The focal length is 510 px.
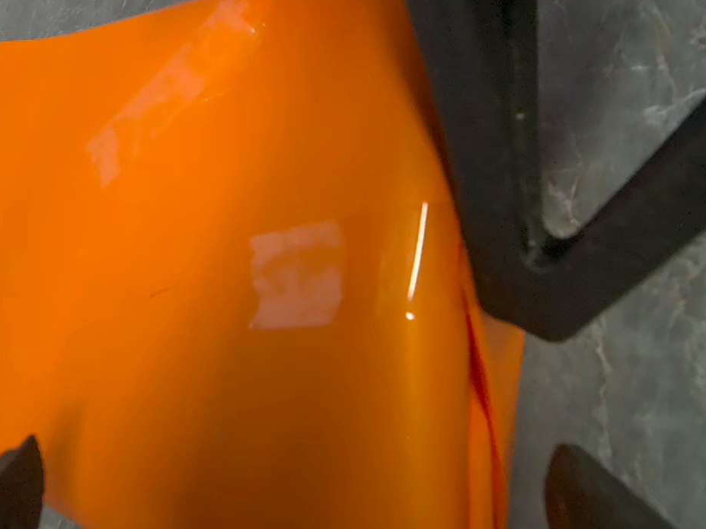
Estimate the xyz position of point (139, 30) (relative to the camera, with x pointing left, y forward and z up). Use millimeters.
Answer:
(63, 137, 64)

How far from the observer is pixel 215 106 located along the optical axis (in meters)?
0.119

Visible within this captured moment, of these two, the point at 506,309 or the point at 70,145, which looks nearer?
the point at 506,309

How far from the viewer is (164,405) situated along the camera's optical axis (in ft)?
0.354

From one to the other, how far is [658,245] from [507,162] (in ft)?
0.070

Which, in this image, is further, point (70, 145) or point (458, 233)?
point (70, 145)

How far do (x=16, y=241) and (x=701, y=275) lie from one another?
0.187m

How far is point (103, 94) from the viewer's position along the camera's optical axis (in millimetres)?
138

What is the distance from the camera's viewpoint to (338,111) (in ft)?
0.337

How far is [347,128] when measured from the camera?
10.1 centimetres

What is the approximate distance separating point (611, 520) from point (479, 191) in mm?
52

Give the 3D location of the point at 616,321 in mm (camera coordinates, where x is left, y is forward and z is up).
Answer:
(-67, 150, -12)

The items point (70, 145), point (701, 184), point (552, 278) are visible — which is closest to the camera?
point (701, 184)

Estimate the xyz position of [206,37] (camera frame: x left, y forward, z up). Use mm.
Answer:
(38, 124, 55)

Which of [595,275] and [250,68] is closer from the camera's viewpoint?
[595,275]

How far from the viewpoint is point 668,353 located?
144 millimetres

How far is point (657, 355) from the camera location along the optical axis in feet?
0.476

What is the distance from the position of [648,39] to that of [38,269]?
18.9 cm

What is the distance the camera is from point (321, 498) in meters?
0.093

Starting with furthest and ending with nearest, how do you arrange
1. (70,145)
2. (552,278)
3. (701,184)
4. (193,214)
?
(70,145) > (193,214) > (552,278) > (701,184)

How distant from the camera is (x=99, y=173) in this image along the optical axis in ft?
0.436
